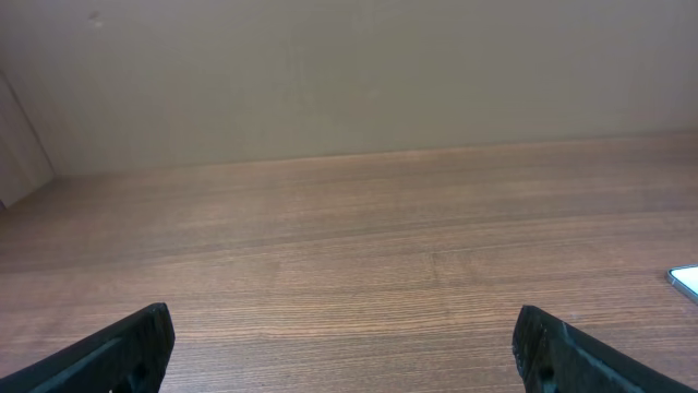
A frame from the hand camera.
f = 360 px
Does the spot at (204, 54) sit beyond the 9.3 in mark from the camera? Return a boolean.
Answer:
True
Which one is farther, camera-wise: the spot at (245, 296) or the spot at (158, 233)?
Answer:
spot at (158, 233)
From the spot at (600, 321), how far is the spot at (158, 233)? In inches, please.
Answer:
19
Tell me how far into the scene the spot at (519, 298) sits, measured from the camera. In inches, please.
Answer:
12
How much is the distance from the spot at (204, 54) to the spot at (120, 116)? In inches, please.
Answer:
7
